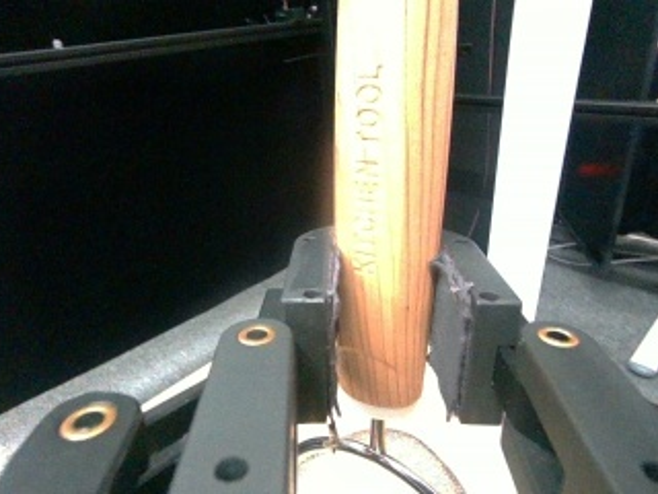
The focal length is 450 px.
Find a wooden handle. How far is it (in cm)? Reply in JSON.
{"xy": [395, 33], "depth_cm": 8.3}
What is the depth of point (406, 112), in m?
0.09
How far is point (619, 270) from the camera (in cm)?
166.4
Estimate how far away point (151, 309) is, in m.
1.39
